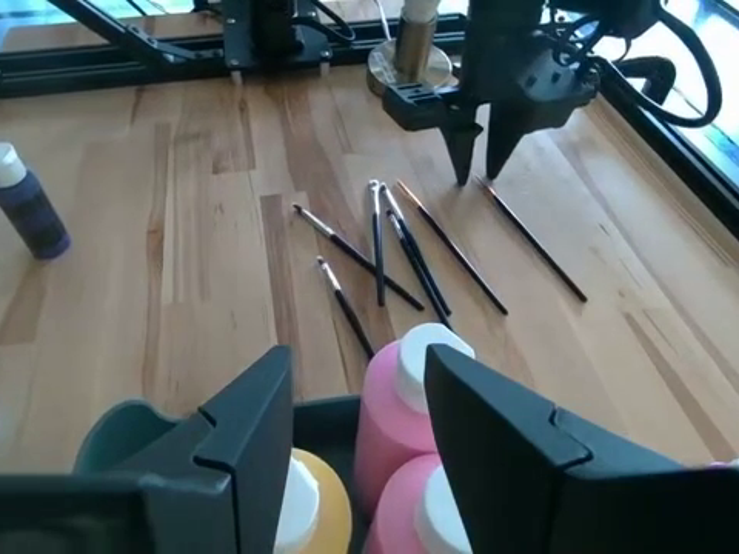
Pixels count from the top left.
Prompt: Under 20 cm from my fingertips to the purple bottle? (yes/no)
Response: No

